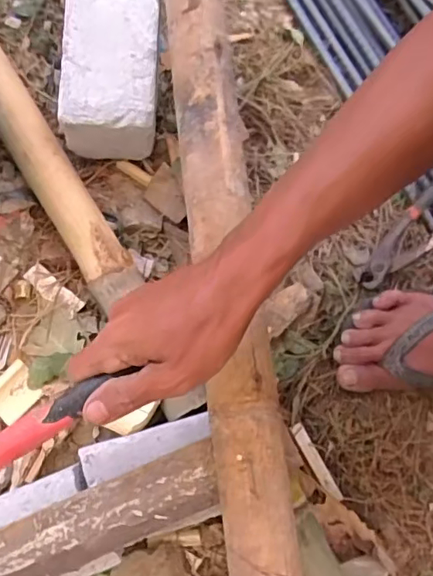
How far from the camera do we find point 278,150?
69.3cm

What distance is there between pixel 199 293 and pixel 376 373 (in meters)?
0.320

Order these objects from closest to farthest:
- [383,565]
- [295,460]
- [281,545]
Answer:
[281,545] → [295,460] → [383,565]

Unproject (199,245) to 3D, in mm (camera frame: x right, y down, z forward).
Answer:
(-18, -38, 506)

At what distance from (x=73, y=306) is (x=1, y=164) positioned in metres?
0.192

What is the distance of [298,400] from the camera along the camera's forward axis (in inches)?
24.11

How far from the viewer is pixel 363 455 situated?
1.952 ft

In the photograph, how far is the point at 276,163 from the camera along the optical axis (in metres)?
0.683

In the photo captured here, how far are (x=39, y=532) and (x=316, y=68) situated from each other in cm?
60.0

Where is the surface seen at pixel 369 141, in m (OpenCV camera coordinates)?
(0.091, -0.089, 0.354)

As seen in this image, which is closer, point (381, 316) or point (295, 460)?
point (295, 460)

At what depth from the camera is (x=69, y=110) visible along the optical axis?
1.812ft

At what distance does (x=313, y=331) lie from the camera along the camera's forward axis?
0.638 meters

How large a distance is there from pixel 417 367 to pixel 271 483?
21.8 cm

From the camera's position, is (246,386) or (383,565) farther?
(383,565)

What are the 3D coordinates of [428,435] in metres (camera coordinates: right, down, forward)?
(0.222, 0.159, 0.614)

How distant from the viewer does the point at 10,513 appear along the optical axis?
497 millimetres

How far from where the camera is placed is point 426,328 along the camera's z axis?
0.595 meters

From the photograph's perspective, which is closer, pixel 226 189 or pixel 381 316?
pixel 226 189

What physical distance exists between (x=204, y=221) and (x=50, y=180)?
193 millimetres

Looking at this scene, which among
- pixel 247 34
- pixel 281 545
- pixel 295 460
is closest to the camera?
pixel 281 545

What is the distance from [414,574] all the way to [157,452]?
0.298 meters

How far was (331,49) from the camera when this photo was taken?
0.698m
